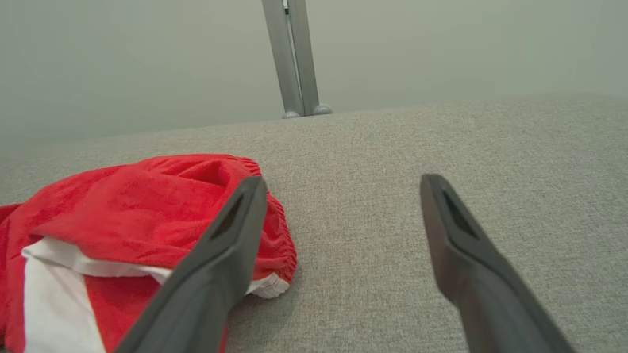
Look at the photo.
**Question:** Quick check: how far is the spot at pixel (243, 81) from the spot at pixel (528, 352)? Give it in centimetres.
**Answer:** 69.1 centimetres or so.

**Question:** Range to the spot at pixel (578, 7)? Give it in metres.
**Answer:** The spot at pixel (578, 7) sits about 0.624 metres away.

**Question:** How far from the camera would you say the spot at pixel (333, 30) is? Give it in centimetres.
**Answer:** It's about 65.9 centimetres away.

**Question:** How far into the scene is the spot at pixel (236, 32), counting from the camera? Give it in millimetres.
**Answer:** The camera is 656 millimetres from the spot at pixel (236, 32).

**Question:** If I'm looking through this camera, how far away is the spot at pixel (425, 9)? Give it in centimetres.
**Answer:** It's roughly 63.7 centimetres from the lens.

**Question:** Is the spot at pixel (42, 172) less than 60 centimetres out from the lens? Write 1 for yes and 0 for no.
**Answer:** 1

